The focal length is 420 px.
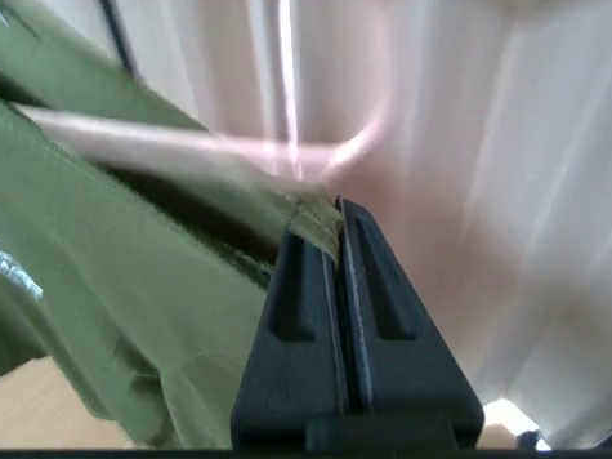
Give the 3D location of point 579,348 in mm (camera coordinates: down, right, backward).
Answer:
(204, 467, -714)

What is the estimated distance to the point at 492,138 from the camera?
52.9cm

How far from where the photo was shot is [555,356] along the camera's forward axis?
75.9 centimetres

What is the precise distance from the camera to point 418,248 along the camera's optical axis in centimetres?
74.0

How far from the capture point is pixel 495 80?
1.563ft

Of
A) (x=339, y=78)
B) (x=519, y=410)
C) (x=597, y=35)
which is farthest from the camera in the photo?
(x=519, y=410)

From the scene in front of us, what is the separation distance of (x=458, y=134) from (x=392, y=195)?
0.159 m

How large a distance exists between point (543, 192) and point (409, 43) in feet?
0.865

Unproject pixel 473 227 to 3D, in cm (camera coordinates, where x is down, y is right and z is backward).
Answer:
(-0.3, 26.0, -64.9)

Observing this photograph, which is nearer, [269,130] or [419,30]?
[419,30]

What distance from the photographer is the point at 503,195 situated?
0.581m

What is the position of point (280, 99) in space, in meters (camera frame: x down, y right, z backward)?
(-0.197, -0.039, -0.636)

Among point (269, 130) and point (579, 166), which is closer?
point (579, 166)

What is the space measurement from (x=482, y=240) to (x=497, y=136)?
193 millimetres

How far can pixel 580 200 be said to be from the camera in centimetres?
53.5

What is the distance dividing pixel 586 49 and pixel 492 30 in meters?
0.092

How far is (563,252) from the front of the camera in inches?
23.67

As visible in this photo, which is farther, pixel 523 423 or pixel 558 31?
pixel 523 423

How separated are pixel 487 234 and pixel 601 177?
173 millimetres

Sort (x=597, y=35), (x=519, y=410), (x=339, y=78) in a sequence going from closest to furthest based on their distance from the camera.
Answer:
(x=597, y=35) → (x=339, y=78) → (x=519, y=410)

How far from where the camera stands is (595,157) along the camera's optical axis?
0.491 metres

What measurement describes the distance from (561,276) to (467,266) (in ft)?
0.455

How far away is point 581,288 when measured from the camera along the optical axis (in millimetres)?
631
